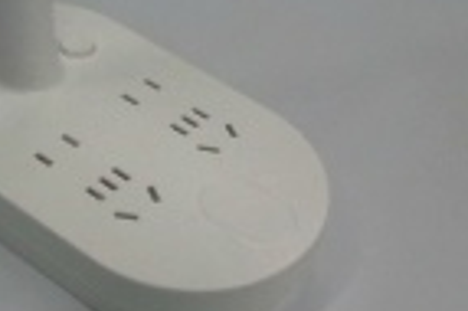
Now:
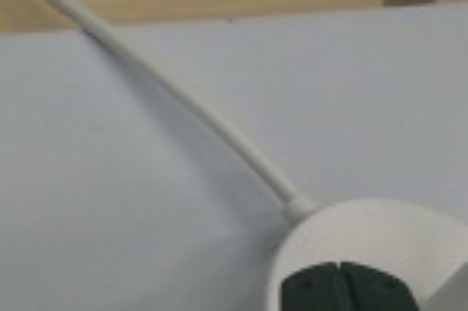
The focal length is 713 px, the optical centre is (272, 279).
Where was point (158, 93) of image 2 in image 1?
out of view
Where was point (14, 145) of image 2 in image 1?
out of view
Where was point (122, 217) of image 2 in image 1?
out of view
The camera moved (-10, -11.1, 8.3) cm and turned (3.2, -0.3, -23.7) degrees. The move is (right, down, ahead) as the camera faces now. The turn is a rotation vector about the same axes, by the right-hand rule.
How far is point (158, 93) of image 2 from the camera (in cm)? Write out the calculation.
Same point in image 1: out of view, so can't triangulate
Depth ≈ 24.8 cm
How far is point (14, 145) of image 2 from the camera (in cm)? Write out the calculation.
Same point in image 1: out of view, so can't triangulate
Depth ≈ 21.2 cm
